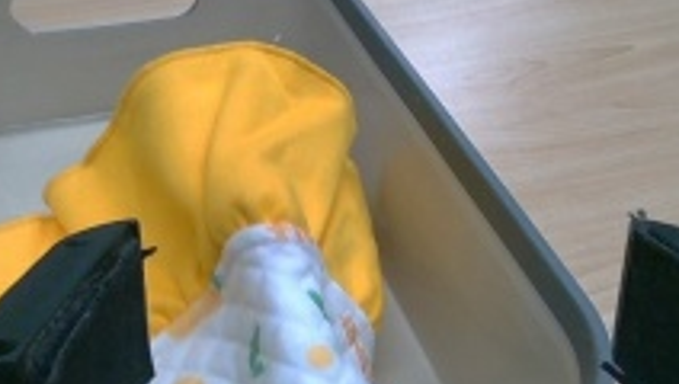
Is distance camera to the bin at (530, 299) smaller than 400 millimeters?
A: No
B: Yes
B

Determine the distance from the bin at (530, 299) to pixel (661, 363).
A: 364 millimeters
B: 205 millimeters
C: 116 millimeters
C

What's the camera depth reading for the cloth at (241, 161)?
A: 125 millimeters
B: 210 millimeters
B

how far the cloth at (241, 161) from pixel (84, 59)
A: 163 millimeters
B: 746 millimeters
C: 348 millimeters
A

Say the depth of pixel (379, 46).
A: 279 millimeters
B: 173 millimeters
A

